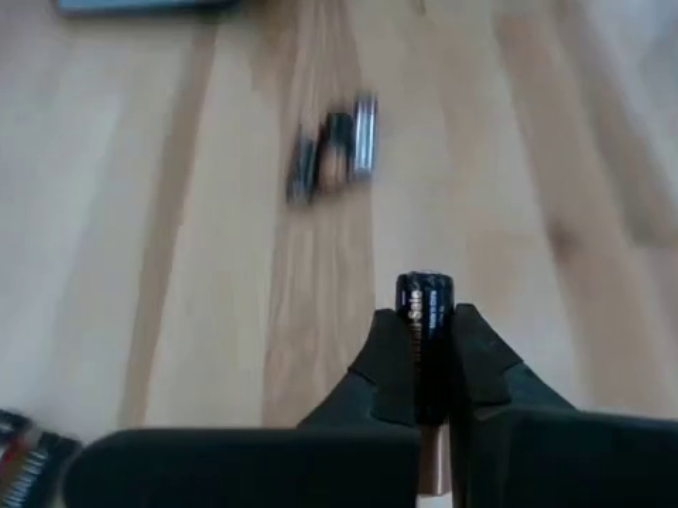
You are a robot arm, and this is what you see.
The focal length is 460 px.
Depth of the spot at column 64, row 305 from the viewer? Answer in millimeters.
Answer: Approximately 196 millimeters.
ok so the spot at column 242, row 210 and the spot at column 60, row 388, which one is further away from the camera in this shot
Answer: The spot at column 242, row 210.
What distance is the spot at column 177, row 387 from the camera at? Answer in millimeters.
Answer: Approximately 181 millimeters.
Give the depth of the spot at column 605, row 244 relative to the camera. Answer in millimeters.
Answer: Approximately 221 millimeters.
Estimate the camera's range to the spot at column 171, row 306. Answer in millimeters.
Answer: Approximately 198 millimeters.
Straight-line distance, the spot at column 177, row 387 to the spot at column 60, row 388? Answer in millimeters.
Answer: Approximately 44 millimeters.
Looking at this photo, what's the depth of the spot at column 99, row 297? Answer in millimeters.
Answer: Approximately 199 millimeters.
Please estimate how far the spot at column 171, row 306 lies from the spot at column 64, row 305. Answer in millimeters.
Answer: Approximately 44 millimeters.
